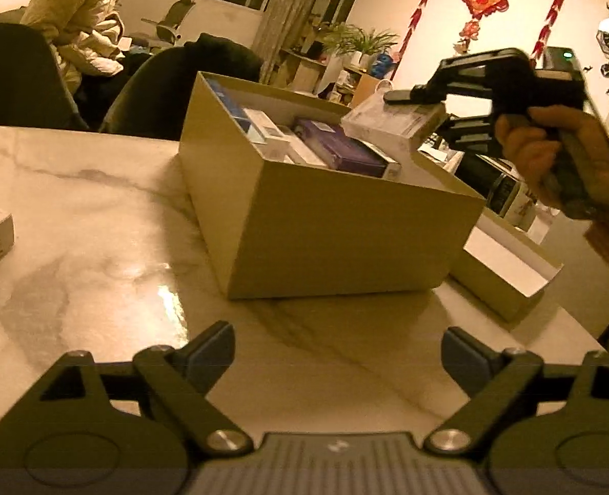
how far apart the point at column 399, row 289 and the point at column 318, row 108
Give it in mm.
302
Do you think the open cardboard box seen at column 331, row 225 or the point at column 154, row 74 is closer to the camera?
open cardboard box seen at column 331, row 225
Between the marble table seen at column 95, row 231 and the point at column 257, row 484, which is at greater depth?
marble table seen at column 95, row 231
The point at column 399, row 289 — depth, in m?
0.363
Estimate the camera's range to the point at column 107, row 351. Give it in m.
0.208
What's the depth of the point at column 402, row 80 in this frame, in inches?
131.8
